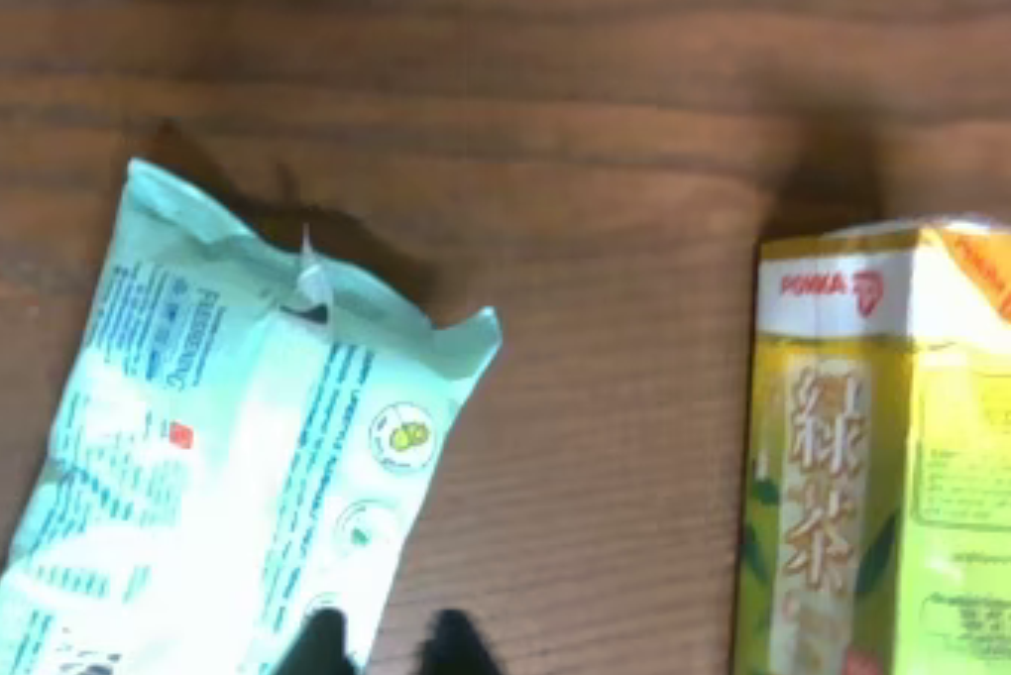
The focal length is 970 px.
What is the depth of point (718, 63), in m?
0.231
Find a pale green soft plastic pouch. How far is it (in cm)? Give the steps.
Pixel: (269, 382)
Edge pixels: (44, 472), (378, 613)
Size in pixels = √((378 - 44)² + (613 - 472)²) = 363 px
True size ≈ 7.2 cm
Depth = focal length × true size / size in pixels = 970 × 7.2 / 363 = 19.2 cm
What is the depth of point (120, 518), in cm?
18.7
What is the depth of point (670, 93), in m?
0.229
